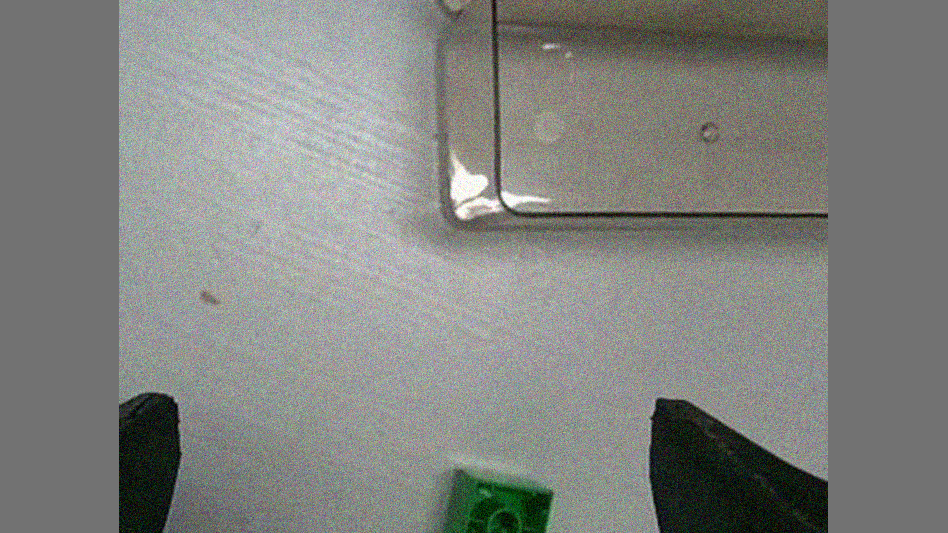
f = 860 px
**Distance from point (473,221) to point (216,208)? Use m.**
0.094

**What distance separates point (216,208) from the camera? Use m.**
0.300

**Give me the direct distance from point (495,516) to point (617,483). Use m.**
0.062

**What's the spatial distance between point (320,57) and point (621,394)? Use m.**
0.174

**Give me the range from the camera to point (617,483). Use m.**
0.342

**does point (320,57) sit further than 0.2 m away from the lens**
Yes.

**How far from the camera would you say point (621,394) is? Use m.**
0.344

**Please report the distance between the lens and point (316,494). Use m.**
0.306

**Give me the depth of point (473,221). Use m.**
0.326

